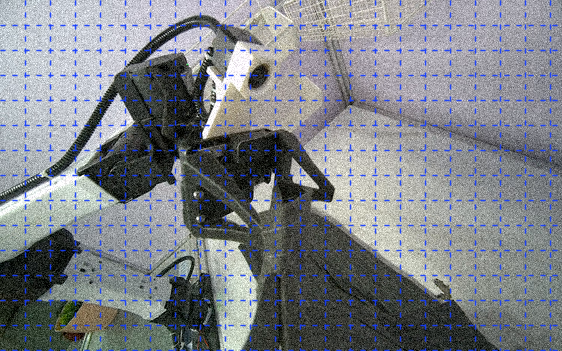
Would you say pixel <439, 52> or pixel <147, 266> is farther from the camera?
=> pixel <147, 266>
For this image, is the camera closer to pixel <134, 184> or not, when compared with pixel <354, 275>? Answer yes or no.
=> Yes
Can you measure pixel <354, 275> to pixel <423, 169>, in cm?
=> 28
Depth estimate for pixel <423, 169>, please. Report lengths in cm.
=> 46
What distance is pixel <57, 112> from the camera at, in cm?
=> 49
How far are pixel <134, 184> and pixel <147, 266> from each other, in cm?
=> 73
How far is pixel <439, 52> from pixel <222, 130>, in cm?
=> 49
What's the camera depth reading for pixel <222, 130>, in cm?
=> 18
